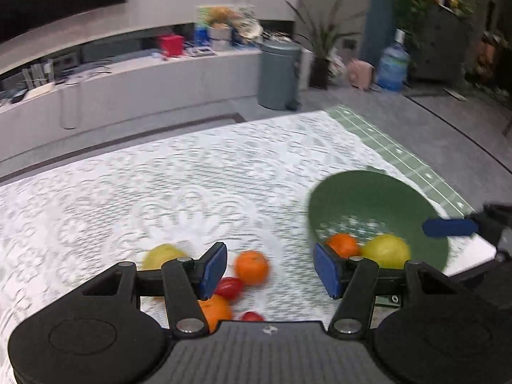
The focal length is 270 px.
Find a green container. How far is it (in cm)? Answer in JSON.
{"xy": [361, 204], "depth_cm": 39.7}
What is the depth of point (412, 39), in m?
2.06
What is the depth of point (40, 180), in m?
0.41
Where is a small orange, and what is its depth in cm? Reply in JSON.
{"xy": [251, 265], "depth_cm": 29.9}
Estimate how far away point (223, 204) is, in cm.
41.8
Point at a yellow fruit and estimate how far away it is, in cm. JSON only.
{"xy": [165, 252], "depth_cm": 27.6}
